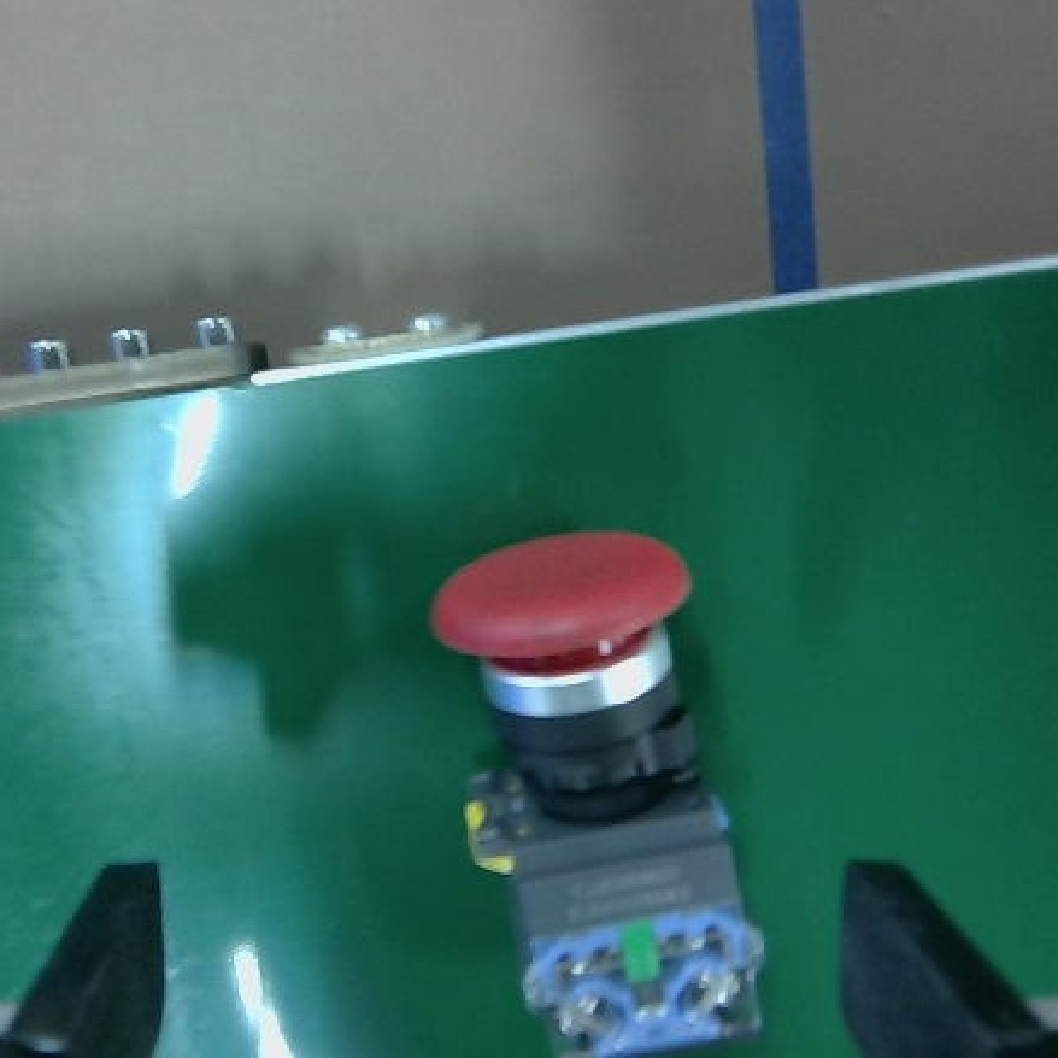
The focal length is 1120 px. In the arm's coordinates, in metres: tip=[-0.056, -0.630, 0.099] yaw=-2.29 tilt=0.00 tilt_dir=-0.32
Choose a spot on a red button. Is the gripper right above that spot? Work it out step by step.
Red button: at (555, 594)
Going straight down, the gripper lands at: (501, 806)
Gap right in the image ≈ 0.009 m
Gap up in the image ≈ 0.037 m
Image right, in the arm's axes = (cos(yaw), sin(yaw)) = (cos(-2.29), sin(-2.29)) = (-0.659, -0.752)
Image up, in the arm's axes = (-sin(yaw), cos(yaw)) = (0.752, -0.659)
Move = gap right * image right + gap up * image up = 0.009 * (-0.659, -0.752) + 0.037 * (0.752, -0.659) = (0.022, -0.031) m
Target = tip + move = (-0.056, -0.630) + (0.022, -0.031) = (-0.034, -0.661) m
Distance to move = sqrt(0.022^2 + (-0.031)^2) = 0.038 m
Lined up (within 0.02 m)? 0.038 >= 0.02, so no
